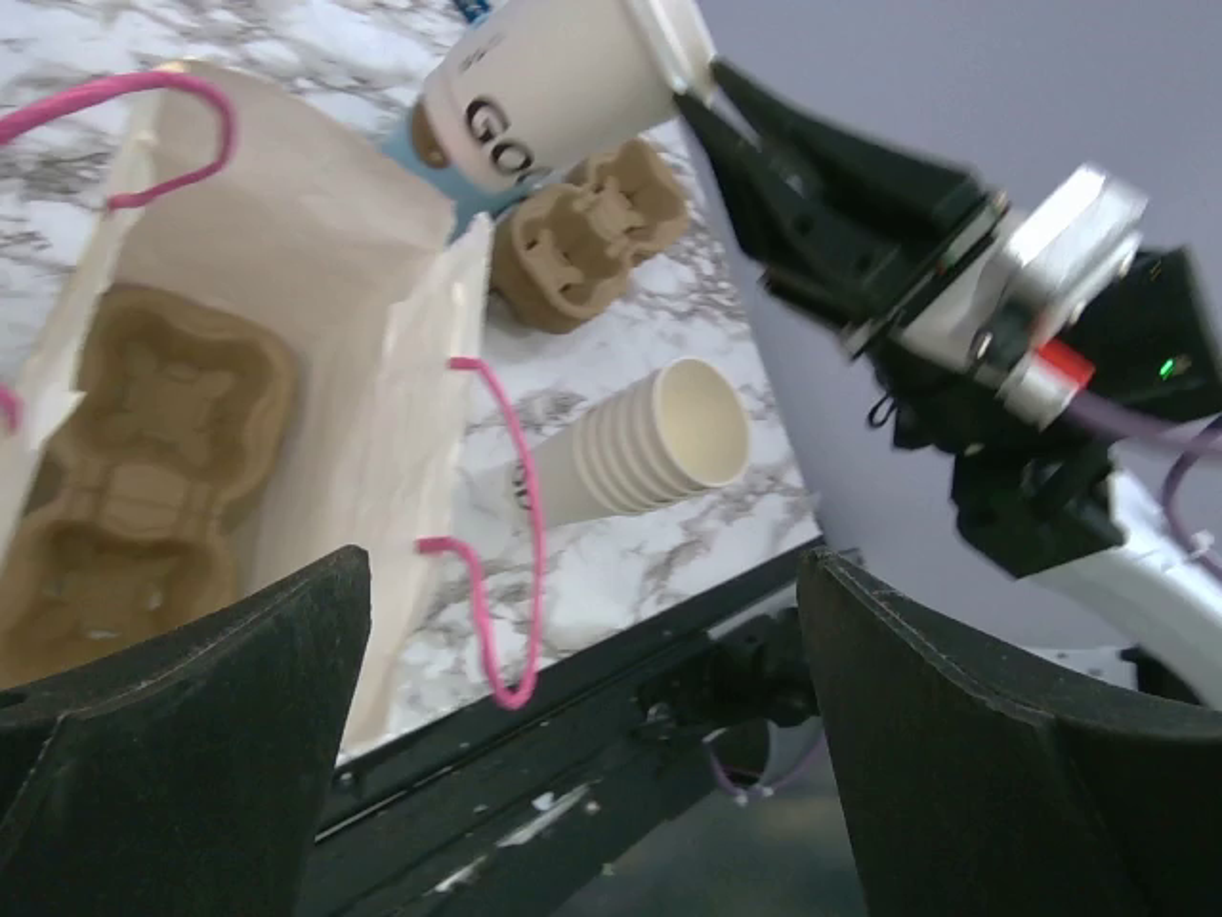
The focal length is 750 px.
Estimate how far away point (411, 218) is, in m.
0.312
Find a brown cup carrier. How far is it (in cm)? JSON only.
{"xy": [566, 249], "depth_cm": 65.2}
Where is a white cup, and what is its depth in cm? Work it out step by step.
Location: (680, 419)
Edges: (619, 393), (659, 506)
Span in pixels = sqrt((659 - 619)^2 + (506 - 393)^2) = 120 px
Physical span ≈ 7.9 cm
Depth = focal length * physical span / span in pixels = 750 * 7.9 / 120 = 49.4 cm
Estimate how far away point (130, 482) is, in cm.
37.0
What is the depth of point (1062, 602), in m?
0.766
